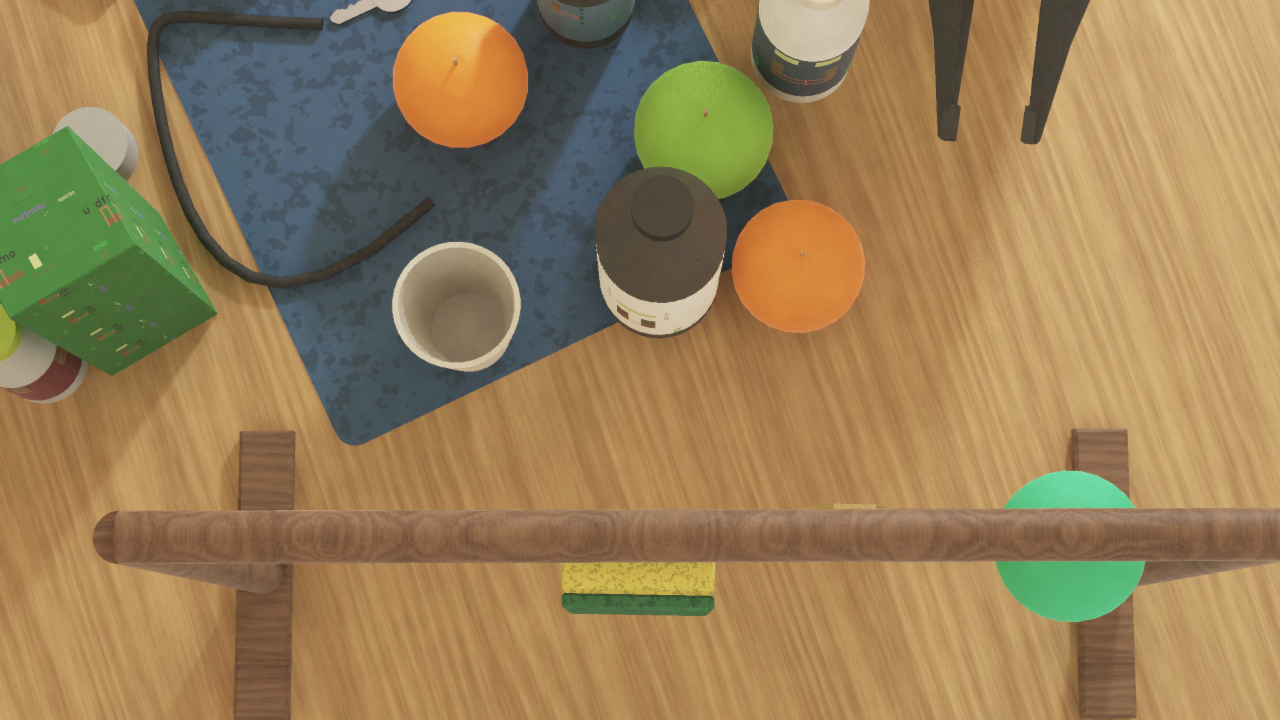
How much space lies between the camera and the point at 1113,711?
49.09 inches

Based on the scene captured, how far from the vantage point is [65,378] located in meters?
1.25

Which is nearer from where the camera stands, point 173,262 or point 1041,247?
point 173,262

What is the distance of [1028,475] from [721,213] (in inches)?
10.27

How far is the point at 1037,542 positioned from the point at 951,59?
1.128ft

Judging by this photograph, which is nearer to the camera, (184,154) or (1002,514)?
(1002,514)

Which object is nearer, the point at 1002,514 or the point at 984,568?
the point at 1002,514

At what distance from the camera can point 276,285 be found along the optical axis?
1.28 metres

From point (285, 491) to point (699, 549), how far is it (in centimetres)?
42.5

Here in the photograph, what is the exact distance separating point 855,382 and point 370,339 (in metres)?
0.28

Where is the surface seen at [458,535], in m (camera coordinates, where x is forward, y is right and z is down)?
(0.899, -0.072, 0.069)

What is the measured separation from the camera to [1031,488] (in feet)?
3.27

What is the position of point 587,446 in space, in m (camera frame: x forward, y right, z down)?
(1.279, -0.030, 0.049)

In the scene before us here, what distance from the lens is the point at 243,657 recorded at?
1.25m

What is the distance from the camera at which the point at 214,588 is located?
1268mm

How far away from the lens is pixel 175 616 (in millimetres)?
1266

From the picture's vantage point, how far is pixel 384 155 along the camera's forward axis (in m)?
1.30
